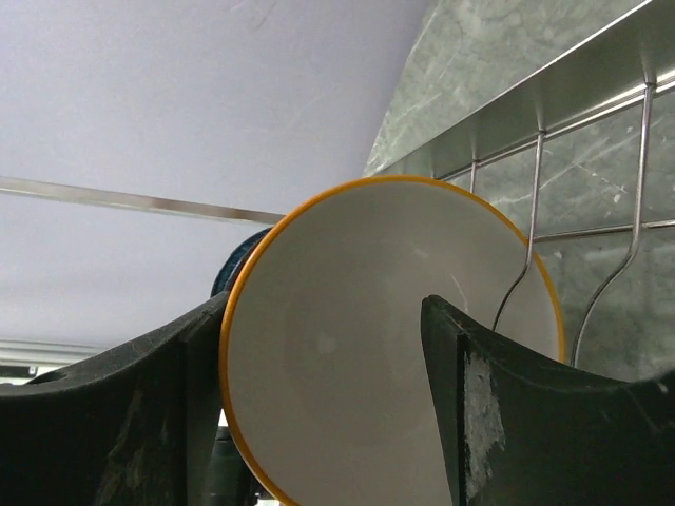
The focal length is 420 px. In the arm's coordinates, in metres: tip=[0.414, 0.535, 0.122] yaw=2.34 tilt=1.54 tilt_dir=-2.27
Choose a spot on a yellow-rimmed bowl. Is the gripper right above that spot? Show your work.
Yellow-rimmed bowl: at (368, 358)
Where the gripper would land: (569, 332)
Offset right in the image ≈ -0.001 m
Offset up in the image ≈ -0.021 m
Image right, in the arm's axes = (cos(yaw), sin(yaw)) = (cos(2.34), sin(2.34)) = (-0.696, 0.718)
Image up, in the arm's axes = (-sin(yaw), cos(yaw)) = (-0.718, -0.696)
Move = offset right × image right + offset up × image up = -0.001 × (-0.696, 0.718) + (-0.021) × (-0.718, -0.696) = (0.016, 0.014) m
New position = tip + move = (0.414, 0.535) + (0.016, 0.014) = (0.430, 0.549) m
Distance to move = √(0.016² + 0.014²) = 0.021 m
Lined up (within 0.02 m)? 0.021 ≥ 0.02, so no
